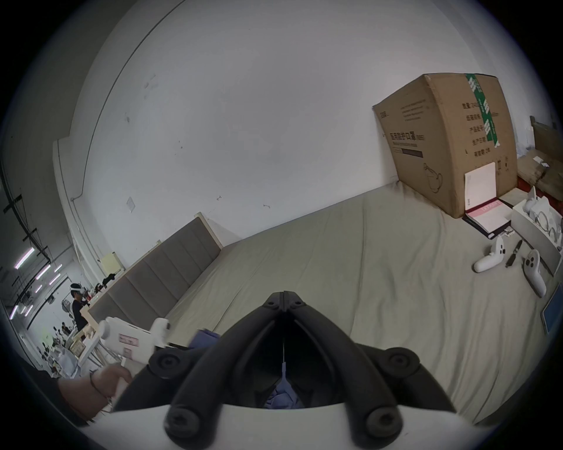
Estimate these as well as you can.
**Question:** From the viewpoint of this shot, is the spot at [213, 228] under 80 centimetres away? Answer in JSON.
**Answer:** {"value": false}

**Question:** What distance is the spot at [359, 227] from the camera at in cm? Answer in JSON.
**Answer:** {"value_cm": 67.1}

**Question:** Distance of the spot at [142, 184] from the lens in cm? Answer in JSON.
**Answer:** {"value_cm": 138.1}

